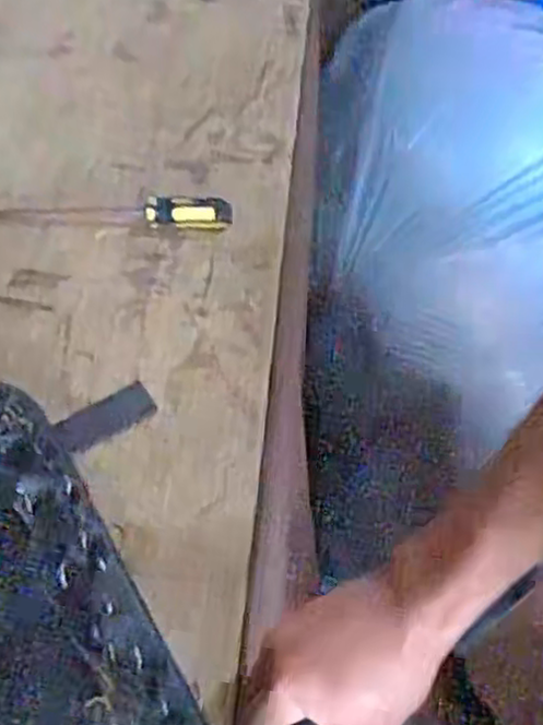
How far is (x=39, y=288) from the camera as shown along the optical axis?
0.580 m

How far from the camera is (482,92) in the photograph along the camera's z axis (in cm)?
123.7

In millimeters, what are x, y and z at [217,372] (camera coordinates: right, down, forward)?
(-35, 9, 530)

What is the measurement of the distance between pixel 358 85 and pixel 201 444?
856 millimetres

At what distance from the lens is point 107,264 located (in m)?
0.587

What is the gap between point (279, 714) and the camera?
0.339 metres

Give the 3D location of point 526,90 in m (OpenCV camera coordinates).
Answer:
(0.370, -0.384, 1.213)

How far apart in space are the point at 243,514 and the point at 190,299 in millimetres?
167

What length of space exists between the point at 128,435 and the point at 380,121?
0.896m

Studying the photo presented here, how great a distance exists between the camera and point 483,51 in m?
1.213

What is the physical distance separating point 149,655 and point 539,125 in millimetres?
1043

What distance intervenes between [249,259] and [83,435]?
175 mm

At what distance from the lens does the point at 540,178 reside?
1.152m

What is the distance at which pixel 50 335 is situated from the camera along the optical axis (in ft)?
1.808

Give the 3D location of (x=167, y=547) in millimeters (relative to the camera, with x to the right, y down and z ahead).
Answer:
(-62, 111, 462)

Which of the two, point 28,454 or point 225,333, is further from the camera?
point 225,333

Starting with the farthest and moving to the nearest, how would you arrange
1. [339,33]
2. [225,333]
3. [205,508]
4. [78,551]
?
[339,33] > [225,333] > [205,508] > [78,551]

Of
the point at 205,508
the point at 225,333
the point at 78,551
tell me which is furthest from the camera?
the point at 225,333

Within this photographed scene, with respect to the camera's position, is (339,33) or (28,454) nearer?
(28,454)

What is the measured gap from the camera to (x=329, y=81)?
118.8 cm

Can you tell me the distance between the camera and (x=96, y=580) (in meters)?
0.392

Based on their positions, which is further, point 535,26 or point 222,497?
point 535,26

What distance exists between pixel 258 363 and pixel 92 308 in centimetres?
12.4
